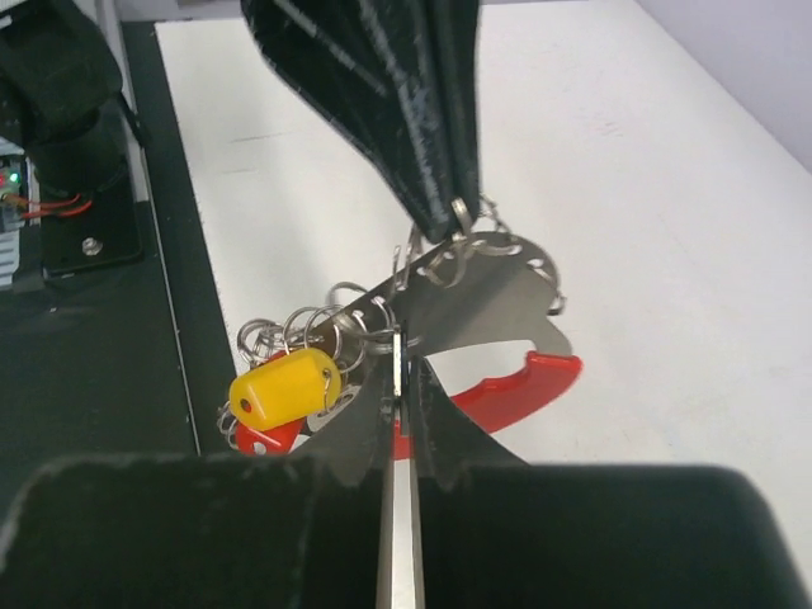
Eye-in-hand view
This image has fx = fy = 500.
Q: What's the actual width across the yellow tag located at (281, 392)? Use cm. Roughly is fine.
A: Somewhere near 2 centimetres.
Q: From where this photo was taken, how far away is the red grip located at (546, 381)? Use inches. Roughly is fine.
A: Around 7 inches.
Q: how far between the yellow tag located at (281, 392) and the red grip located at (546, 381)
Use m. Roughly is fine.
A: Roughly 0.09 metres in a straight line.
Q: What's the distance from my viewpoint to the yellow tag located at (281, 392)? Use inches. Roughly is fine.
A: The yellow tag located at (281, 392) sits about 7 inches away.
